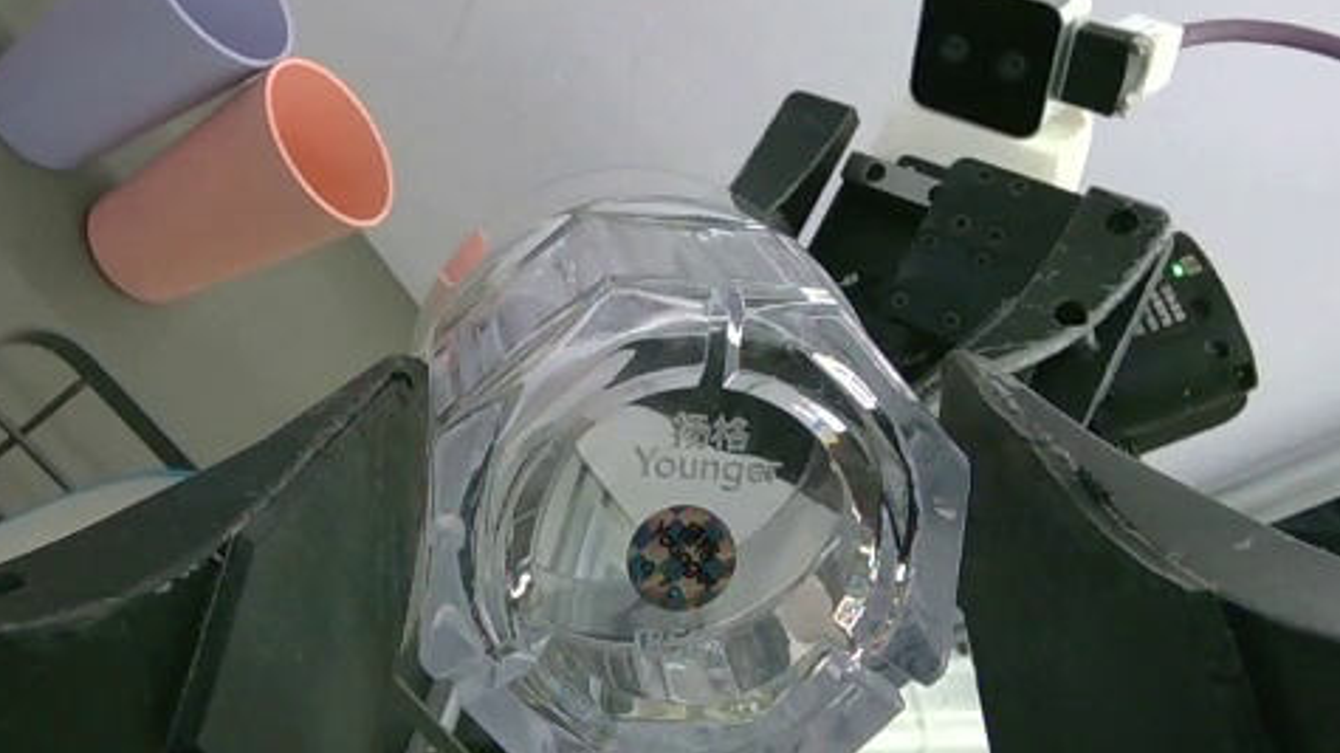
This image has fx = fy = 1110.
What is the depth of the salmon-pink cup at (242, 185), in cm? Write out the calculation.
Real size ≈ 14.6 cm
Endpoints: (95, 259), (370, 121)
Apparent size = √((370 − 95)² + (259 − 121)²) = 308 px
Depth = focal length × real size / apparent size = 1110 × 14.6 / 308 = 52.6 cm
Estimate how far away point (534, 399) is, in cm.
12.6
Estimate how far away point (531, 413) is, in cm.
12.7
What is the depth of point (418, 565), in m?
0.132
